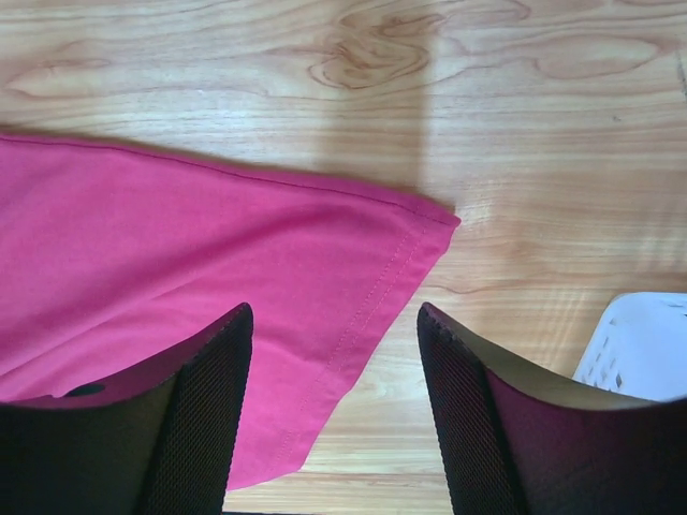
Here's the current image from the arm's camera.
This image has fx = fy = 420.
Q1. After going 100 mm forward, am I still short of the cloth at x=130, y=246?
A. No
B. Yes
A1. A

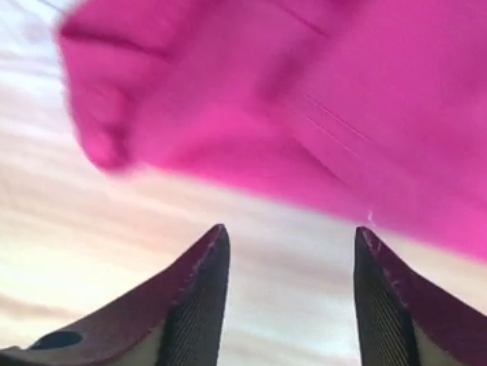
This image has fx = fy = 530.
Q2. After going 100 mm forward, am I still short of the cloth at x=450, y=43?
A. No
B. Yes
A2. A

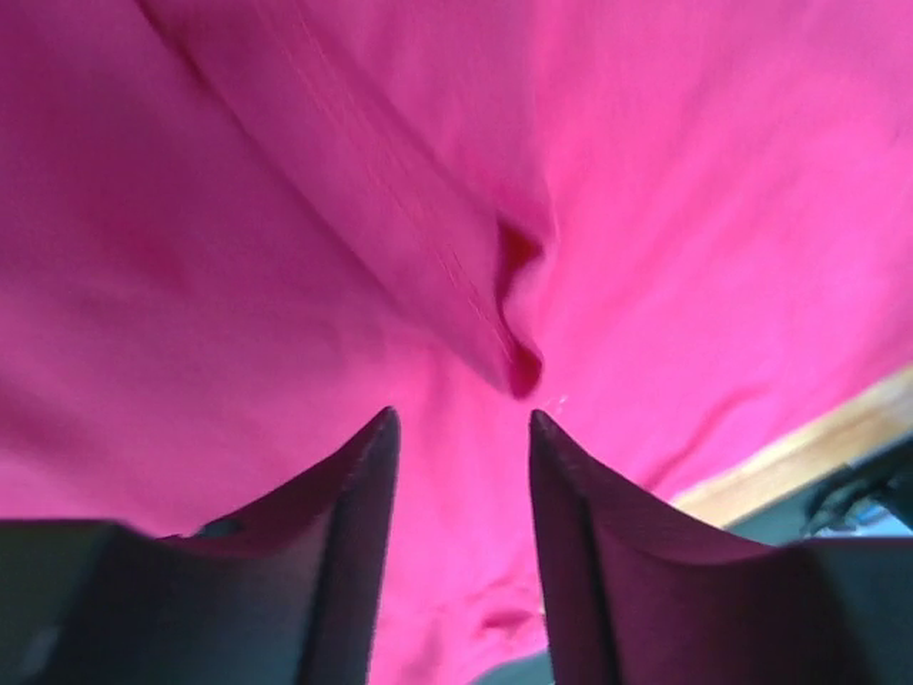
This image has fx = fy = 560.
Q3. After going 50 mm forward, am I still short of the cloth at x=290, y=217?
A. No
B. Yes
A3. A

